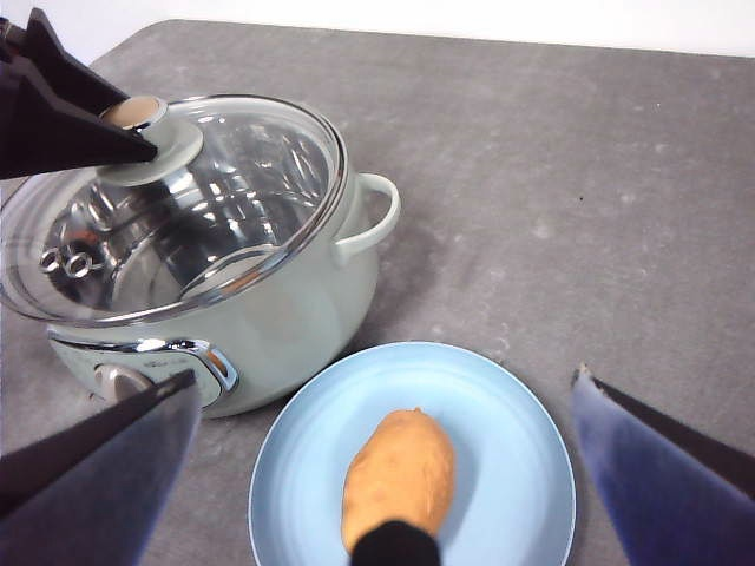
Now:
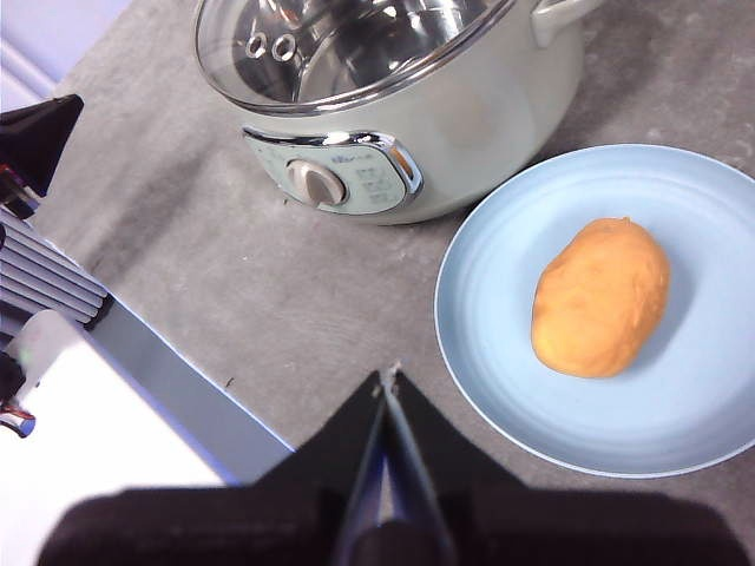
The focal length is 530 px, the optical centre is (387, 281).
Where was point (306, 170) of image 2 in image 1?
[115, 374]
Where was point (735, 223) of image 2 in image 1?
[502, 408]
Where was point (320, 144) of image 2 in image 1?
[132, 351]
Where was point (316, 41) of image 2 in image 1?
[134, 241]
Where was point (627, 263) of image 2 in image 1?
[418, 454]
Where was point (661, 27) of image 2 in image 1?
[436, 243]
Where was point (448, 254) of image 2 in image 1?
[264, 447]
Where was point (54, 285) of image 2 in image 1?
out of view
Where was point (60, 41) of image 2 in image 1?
out of view
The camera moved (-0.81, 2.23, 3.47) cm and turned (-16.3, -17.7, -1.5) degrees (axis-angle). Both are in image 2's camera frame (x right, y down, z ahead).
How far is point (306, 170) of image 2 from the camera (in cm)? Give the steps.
In image 1: (115, 374)
Lens distortion: small
Without the rotation = (115, 374) rotated by (16.3, 17.7, 1.5) degrees = (300, 215)
Parallax in y = 215 − 170 = 45 px
Pixels from centre = 215 − 281 = -66 px
Depth = (focal length × move down − pixels from centre × move ahead) ÷ parallax = (530 × 2.23 − (-66) × 3.47) ÷ 45 = (1181.9 − (-229.02)) ÷ 45 = 1410.92 ÷ 45 = 31.4 cm
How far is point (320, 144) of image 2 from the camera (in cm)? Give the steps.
In image 1: (132, 351)
Lens distortion: small
Without the rotation = (132, 351) rotated by (16.3, 17.7, 1.5) degrees = (313, 194)
Parallax in y = 194 − 144 = 50 px
Pixels from centre = 194 − 281 = -87 px
Depth = (focal length × move down − pixels from centre × move ahead) ÷ parallax = (530 × 2.23 − (-87) × 3.47) ÷ 50 = (1181.9 − (-301.89)) ÷ 50 = 1483.79 ÷ 50 = 29.7 cm
